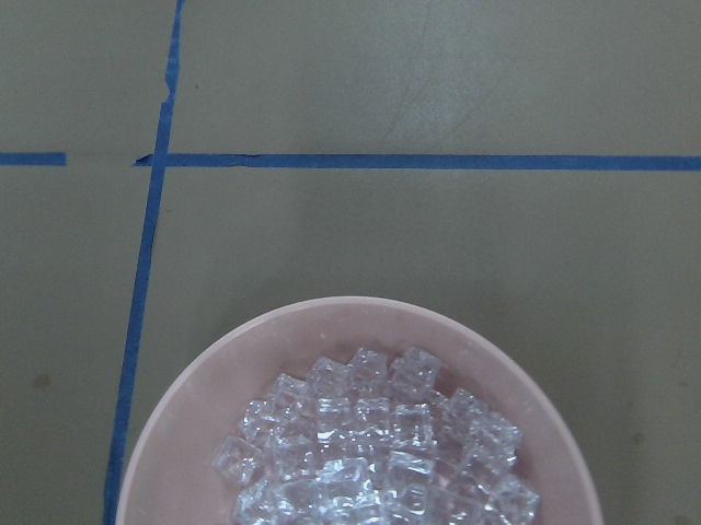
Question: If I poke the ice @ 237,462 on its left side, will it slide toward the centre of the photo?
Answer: Yes.

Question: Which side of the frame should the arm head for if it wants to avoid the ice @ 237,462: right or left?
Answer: Right.

